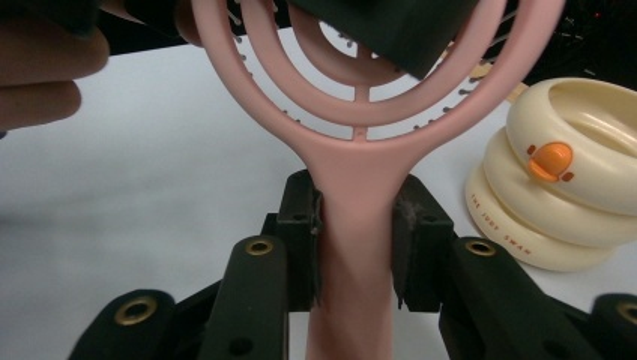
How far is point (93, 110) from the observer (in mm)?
300

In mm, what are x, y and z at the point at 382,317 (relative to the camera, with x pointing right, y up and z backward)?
(18, -39, -91)

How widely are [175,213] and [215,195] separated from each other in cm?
3.1

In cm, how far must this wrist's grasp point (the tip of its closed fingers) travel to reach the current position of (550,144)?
13.3

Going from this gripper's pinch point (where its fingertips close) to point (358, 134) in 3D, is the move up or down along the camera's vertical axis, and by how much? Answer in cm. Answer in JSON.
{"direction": "up", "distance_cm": 1.7}

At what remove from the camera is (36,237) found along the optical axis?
0.211 metres

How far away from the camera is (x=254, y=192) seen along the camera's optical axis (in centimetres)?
25.1

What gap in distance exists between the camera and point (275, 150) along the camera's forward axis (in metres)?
0.284

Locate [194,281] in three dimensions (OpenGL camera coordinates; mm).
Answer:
(-76, -63, -201)

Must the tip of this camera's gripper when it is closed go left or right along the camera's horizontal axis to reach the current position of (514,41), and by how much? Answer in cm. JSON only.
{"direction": "right", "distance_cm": 3.0}

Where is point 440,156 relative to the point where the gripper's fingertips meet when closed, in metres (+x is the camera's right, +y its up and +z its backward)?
(0.103, 0.027, -0.184)

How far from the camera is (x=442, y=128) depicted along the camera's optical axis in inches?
2.76

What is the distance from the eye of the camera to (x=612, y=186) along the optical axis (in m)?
0.162

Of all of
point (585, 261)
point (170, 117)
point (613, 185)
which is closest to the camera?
point (613, 185)

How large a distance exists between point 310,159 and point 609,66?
6.579 ft

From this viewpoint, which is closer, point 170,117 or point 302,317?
point 302,317

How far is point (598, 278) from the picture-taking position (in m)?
0.226

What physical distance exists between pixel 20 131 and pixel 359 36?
33.0 centimetres

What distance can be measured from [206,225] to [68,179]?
0.383 feet

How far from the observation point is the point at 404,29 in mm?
70

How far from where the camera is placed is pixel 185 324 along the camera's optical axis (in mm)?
62

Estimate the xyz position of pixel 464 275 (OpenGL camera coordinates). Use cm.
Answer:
(2.8, -1.8, -6.2)

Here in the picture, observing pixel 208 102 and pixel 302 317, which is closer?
pixel 302 317

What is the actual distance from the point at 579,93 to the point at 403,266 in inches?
8.60

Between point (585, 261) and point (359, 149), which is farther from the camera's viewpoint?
point (585, 261)

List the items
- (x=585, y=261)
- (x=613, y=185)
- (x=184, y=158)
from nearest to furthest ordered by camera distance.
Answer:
1. (x=613, y=185)
2. (x=585, y=261)
3. (x=184, y=158)

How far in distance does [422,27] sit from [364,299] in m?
0.069
